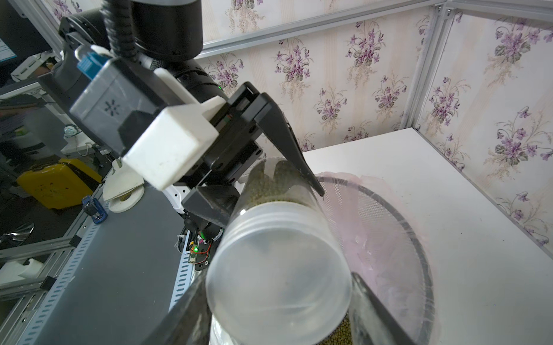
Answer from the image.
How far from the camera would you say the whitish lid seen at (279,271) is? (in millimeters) 85 millimeters
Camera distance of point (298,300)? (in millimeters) 88 millimeters
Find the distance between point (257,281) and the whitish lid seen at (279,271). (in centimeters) 1.0 centimeters
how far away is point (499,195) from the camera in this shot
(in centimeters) 52.2 centimeters
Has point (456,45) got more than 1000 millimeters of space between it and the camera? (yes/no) no
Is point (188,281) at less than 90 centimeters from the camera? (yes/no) yes
